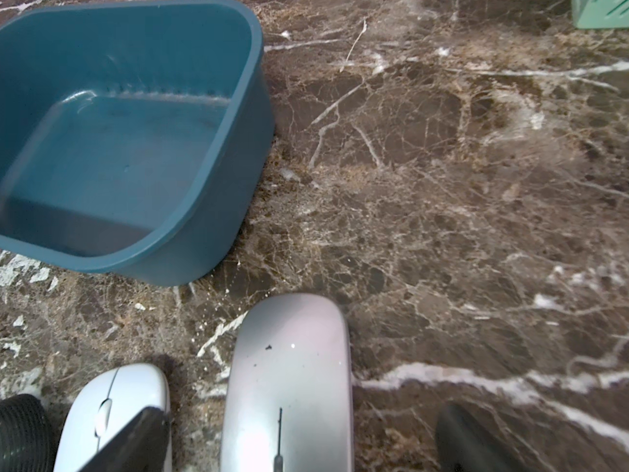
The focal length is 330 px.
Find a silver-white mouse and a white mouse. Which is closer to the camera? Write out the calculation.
Silver-white mouse: at (286, 458), depth ~ 13.2 cm
White mouse: at (127, 389), depth ~ 16.5 cm
Depths: 13.2 < 16.5
Closer to the camera: silver-white mouse
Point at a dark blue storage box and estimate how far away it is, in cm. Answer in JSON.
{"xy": [84, 152], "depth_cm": 26.9}
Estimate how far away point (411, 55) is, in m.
0.23
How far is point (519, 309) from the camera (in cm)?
15.4
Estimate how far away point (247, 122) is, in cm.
17.6
